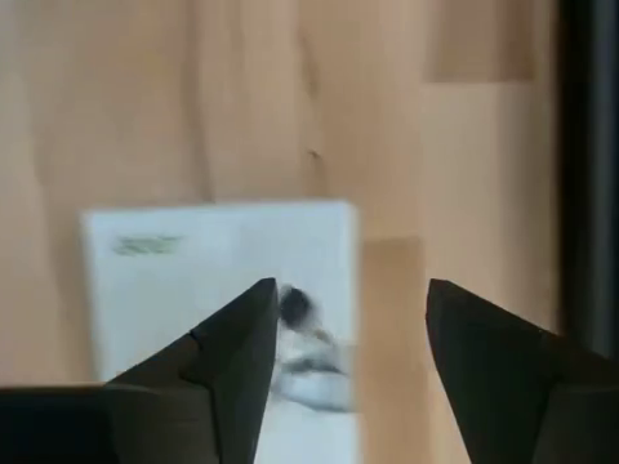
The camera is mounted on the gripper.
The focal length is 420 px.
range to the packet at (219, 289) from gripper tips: 6.2 cm
